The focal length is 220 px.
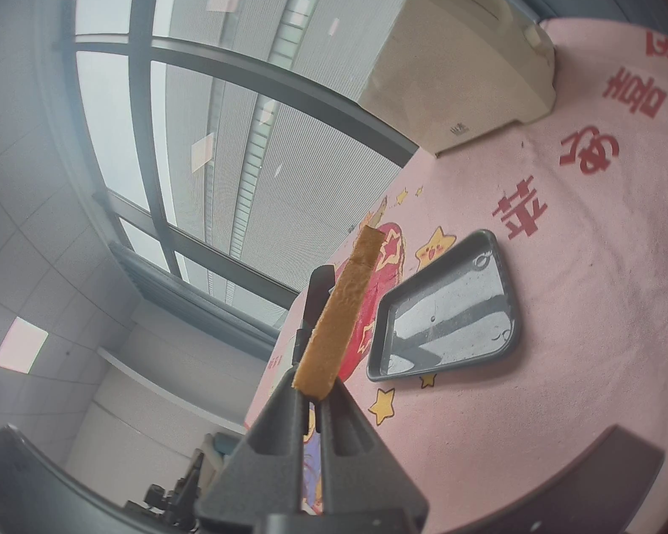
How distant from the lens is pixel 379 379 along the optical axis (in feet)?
0.654

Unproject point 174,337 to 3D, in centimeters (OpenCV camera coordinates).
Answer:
(-257.6, 118.7, 296.9)

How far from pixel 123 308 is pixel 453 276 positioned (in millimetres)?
4116

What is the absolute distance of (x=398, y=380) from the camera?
193mm

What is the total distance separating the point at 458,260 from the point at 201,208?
1.571 m

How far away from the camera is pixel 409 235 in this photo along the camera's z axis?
1.014ft

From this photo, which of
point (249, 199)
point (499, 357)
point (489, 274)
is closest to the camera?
point (499, 357)

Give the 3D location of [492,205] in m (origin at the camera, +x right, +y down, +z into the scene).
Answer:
(0.148, -0.055, 0.177)

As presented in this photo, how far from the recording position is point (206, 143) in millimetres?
912

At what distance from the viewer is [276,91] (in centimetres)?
59.1

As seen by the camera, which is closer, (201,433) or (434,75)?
(434,75)

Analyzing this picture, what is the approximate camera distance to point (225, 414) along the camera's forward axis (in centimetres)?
284.1

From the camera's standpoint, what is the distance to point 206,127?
841 millimetres

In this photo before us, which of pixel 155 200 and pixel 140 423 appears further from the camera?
pixel 140 423

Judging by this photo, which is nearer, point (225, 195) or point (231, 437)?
point (225, 195)

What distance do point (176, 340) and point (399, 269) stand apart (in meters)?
3.946

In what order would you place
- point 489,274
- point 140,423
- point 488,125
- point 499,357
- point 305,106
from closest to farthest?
point 499,357, point 489,274, point 488,125, point 305,106, point 140,423

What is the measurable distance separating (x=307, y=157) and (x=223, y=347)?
134.61 inches

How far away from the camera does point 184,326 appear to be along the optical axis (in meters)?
3.097

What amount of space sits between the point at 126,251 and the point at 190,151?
1924mm

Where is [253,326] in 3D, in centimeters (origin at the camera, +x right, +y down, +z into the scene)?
(-86.0, 65.1, 222.7)

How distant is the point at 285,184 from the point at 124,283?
10.322 feet

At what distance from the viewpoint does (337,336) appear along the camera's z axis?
0.074m
